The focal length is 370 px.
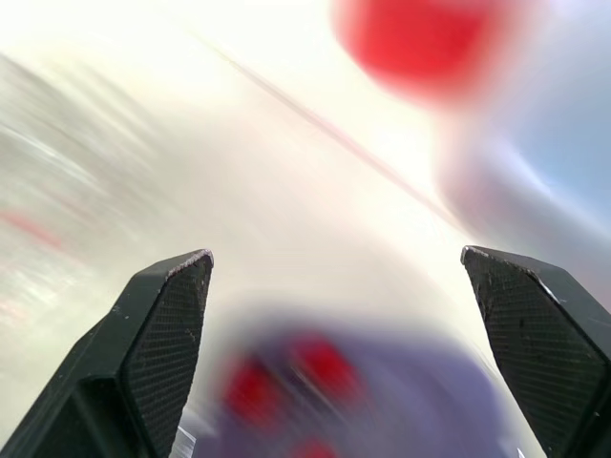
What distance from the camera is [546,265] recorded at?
0.077 m

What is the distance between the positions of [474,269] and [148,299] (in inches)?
3.15

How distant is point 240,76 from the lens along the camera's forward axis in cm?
35.0

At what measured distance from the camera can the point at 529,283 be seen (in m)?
0.074

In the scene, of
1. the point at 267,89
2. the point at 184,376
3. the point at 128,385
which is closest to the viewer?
the point at 128,385

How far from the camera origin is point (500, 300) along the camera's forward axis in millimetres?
85

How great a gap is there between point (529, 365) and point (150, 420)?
7.1 cm

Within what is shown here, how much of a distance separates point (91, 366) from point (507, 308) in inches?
3.19

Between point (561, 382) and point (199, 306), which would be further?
point (199, 306)

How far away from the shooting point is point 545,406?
0.069 metres

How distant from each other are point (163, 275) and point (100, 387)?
24 mm

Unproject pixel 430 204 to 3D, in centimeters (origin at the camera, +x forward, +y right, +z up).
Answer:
(30.0, 9.9, 2.1)

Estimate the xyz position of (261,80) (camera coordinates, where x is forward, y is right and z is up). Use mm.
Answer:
(351, -42, 141)

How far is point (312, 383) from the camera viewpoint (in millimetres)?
220

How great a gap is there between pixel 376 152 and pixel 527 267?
0.851 feet

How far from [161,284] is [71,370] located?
2.0 centimetres

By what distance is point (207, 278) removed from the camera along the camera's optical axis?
101 mm

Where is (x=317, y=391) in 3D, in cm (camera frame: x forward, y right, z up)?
(21.7, 0.7, -9.3)

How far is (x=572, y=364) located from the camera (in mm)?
62

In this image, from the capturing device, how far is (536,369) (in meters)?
0.071

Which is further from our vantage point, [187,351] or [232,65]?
[232,65]

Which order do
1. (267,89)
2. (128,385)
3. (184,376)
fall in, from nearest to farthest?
(128,385) < (184,376) < (267,89)

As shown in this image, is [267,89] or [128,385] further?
[267,89]
